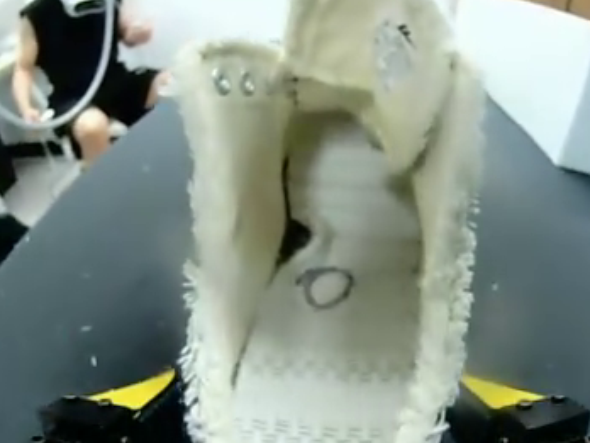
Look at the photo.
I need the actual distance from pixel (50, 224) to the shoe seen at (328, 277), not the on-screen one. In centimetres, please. 18.1 centimetres
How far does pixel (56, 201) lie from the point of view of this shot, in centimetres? 21.6 centimetres
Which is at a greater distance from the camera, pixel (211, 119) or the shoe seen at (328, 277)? The shoe seen at (328, 277)
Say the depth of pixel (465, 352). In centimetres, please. 12.9 centimetres
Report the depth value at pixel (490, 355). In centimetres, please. 12.6 centimetres
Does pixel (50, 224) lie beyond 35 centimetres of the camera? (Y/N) N
